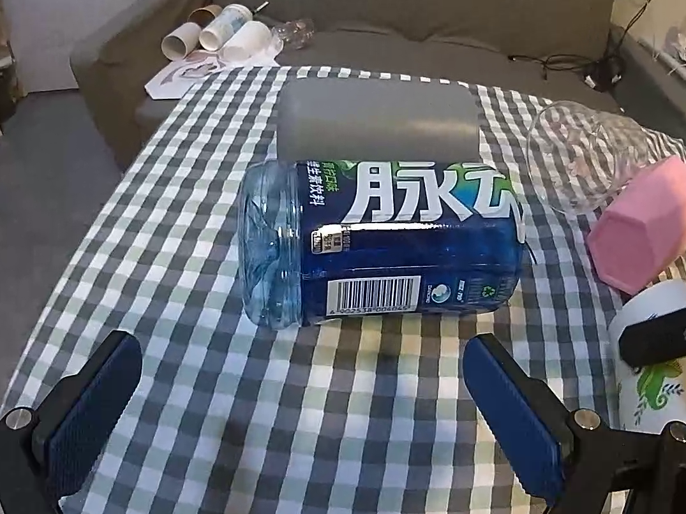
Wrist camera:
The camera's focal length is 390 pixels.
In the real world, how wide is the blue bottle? 5.9cm
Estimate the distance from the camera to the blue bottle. 13.1cm
